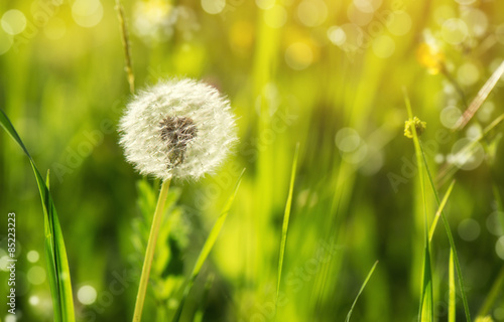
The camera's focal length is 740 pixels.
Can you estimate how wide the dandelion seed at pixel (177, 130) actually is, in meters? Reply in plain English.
The physical width of the dandelion seed at pixel (177, 130) comes out to 0.045 meters.
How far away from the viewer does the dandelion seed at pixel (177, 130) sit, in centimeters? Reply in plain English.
The camera is separated from the dandelion seed at pixel (177, 130) by 27.7 centimeters.
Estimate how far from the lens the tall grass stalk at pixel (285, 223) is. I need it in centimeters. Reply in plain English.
The camera sees the tall grass stalk at pixel (285, 223) at a depth of 27.1 centimeters.
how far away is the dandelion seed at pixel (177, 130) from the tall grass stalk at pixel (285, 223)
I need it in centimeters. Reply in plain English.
The tall grass stalk at pixel (285, 223) and the dandelion seed at pixel (177, 130) are 5.3 centimeters apart.
